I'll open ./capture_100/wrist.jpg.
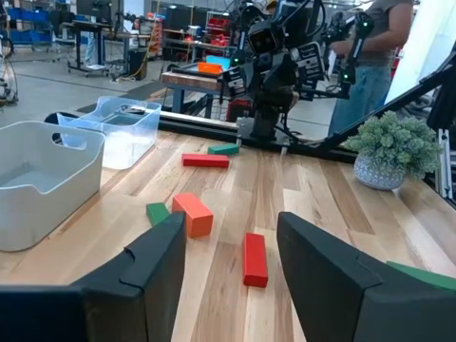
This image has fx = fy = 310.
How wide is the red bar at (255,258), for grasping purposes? about 2.8 centimetres
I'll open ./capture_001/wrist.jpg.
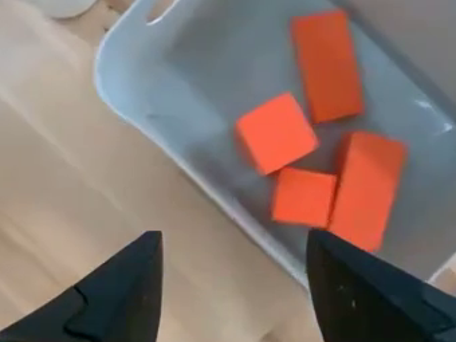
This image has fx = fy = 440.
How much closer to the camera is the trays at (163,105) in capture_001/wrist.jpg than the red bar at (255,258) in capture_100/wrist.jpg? 7.3 centimetres
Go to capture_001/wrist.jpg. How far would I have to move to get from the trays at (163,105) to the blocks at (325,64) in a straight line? about 9.7 centimetres
